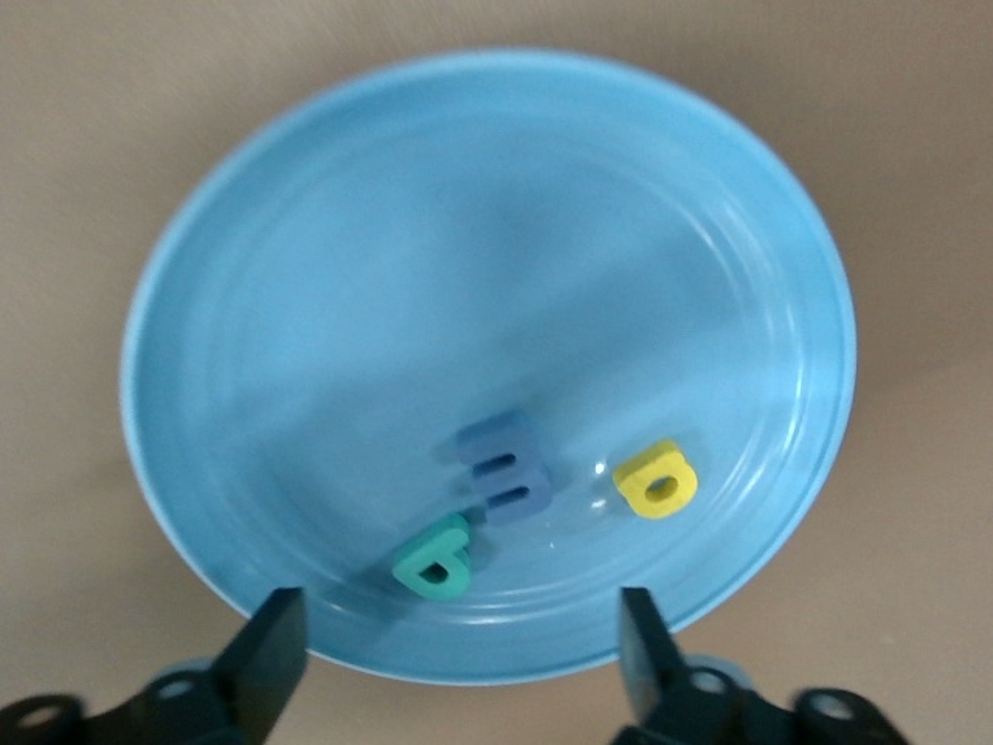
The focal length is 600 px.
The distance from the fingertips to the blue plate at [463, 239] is 99 mm.
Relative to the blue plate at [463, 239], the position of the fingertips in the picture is lower.
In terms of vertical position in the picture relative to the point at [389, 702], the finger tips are further up.
